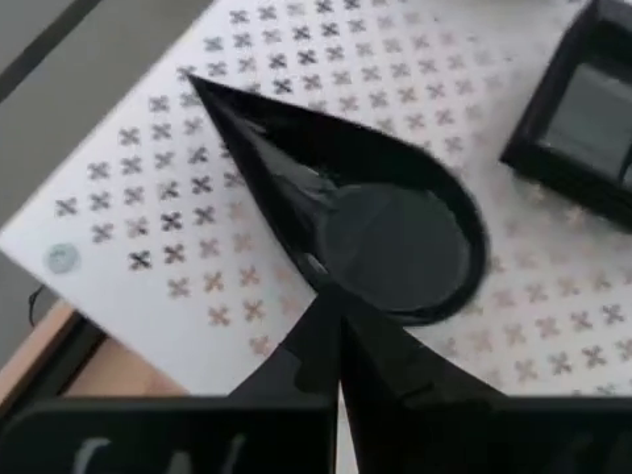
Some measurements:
Input: Between the surface at 350,223 and the glossy black teardrop mini plate located at 350,198, what's the distance? Measure in mm. Use a full sentence.
Output: The segment joining the surface at 350,223 and the glossy black teardrop mini plate located at 350,198 has a length of 8 mm.
Input: Looking at this photo, what's the depth of the glossy black teardrop mini plate located at 350,198? Measure in mm. Use a full sentence.
Output: From where the picture was taken, the glossy black teardrop mini plate located at 350,198 is about 127 mm away.
Input: So is the surface at 485,75 further from the camera than 290 mm, would you say? Write 1 for yes and 0 for no.
Output: 0
Input: Taking the surface at 289,257 as the closer one, how much farther is the surface at 248,88? Measure in mm. Use a full sentence.
Output: The difference in camera distance, the surface at 248,88 minus the surface at 289,257, is 24 mm.
Input: the depth at the surface at 350,223? Measure in mm. Use a full sentence.
Output: The depth at the surface at 350,223 is 124 mm.
